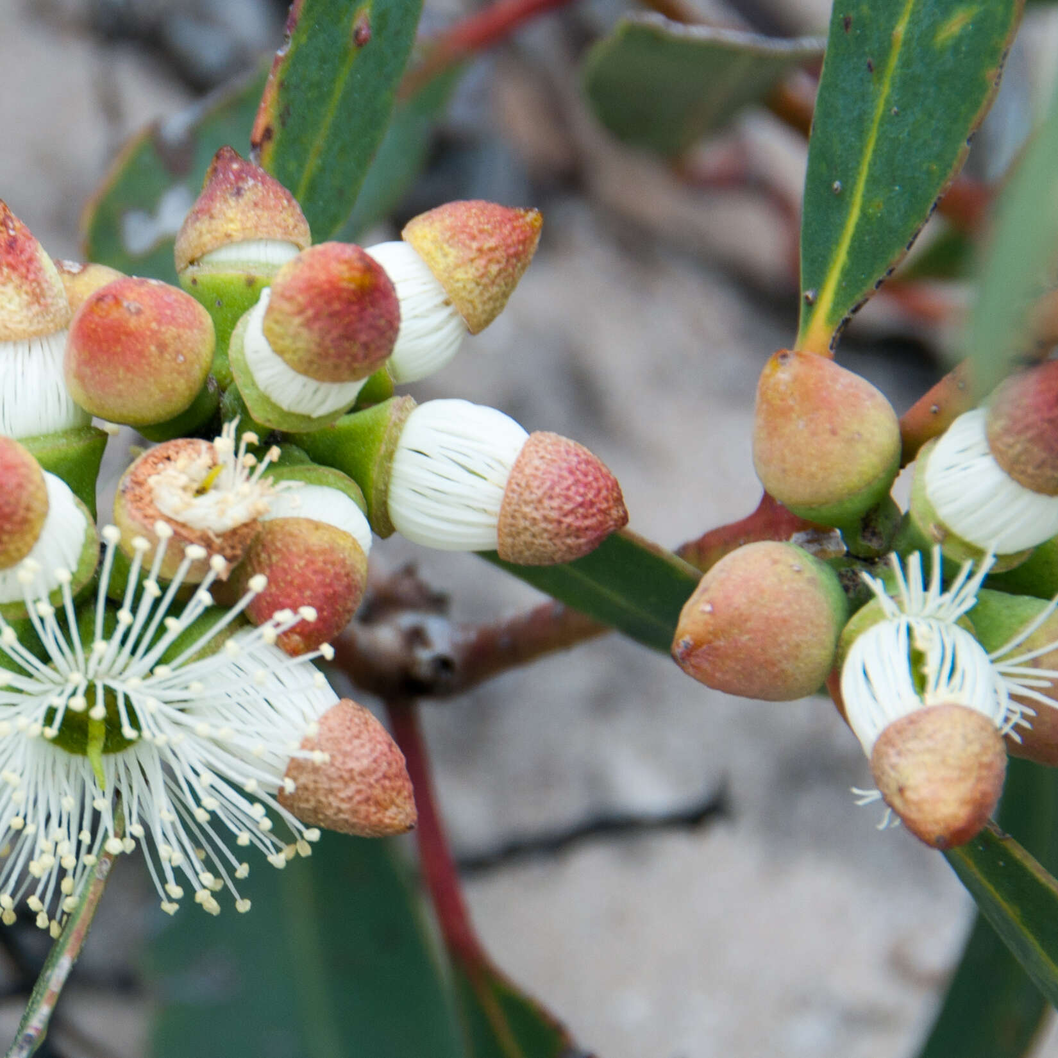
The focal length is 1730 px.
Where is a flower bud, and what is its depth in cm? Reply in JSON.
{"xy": [498, 486], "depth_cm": 9.3}
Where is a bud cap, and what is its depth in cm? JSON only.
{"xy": [1, 283], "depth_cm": 9.2}
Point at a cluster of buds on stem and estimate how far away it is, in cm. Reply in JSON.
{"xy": [190, 574], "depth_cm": 9.0}
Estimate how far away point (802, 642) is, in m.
0.089
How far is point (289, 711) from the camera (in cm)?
9.1
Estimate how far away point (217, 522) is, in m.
0.087
